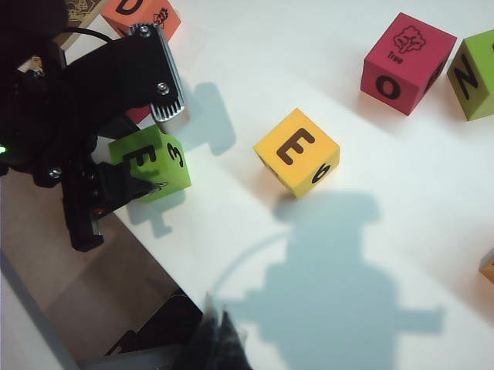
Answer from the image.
The magenta block near [407, 59] is at a depth of 28 cm.
The width of the yellow-orange block near [297, 150] is 5 cm.
Of the yellow-orange block near [297, 150] and the orange block near [120, 13], the shallower in depth is the yellow-orange block.
